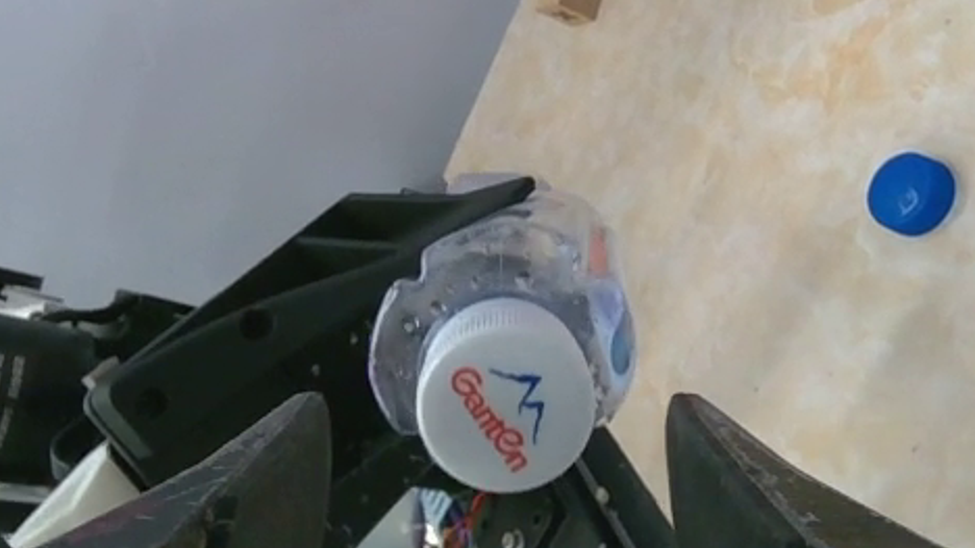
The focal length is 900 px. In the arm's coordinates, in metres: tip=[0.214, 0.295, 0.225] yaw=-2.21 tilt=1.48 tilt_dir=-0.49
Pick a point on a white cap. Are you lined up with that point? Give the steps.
White cap: pixel (507, 392)
Spot straight below the gripper: (570, 427)
Offset right in the picture ≈ -0.006 m
Offset up in the picture ≈ 0.006 m
Picture right, in the arm's axes = (cos(yaw), sin(yaw)) = (cos(-2.21), sin(-2.21)) = (-0.597, -0.803)
Picture up, in the arm's axes = (-sin(yaw), cos(yaw)) = (0.803, -0.597)
Move = offset right × picture right + offset up × picture up = -0.006 × (-0.597, -0.803) + 0.006 × (0.803, -0.597) = (0.008, 0.001) m
Goal = tip + move = (0.214, 0.295) + (0.008, 0.001) = (0.222, 0.296) m
Distance to move = √(0.008² + 0.001²) = 0.008 m
Lined up (within 0.02 m)? 0.008 < 0.02, so yes
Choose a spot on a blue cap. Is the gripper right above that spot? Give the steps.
Blue cap: pixel (911, 190)
Spot straight below the gripper: (570, 427)
Offset right in the picture ≈ -0.025 m (measured parallel to the ground, though from here the point appears right of the landing spot)
Offset up in the picture ≈ 0.140 m
Picture right, in the arm's axes = (cos(yaw), sin(yaw)) = (cos(-2.21), sin(-2.21)) = (-0.597, -0.803)
Picture up, in the arm's axes = (-sin(yaw), cos(yaw)) = (0.803, -0.597)
Move = offset right × picture right + offset up × picture up = -0.025 × (-0.597, -0.803) + 0.140 × (0.803, -0.597) = (0.127, -0.064) m
Goal = tip + move = (0.214, 0.295) + (0.127, -0.064) = (0.341, 0.231) m
Distance to move = √(0.127² + (-0.064)²) = 0.142 m
Lined up (within 0.02 m)? 0.142 ≥ 0.02, so no
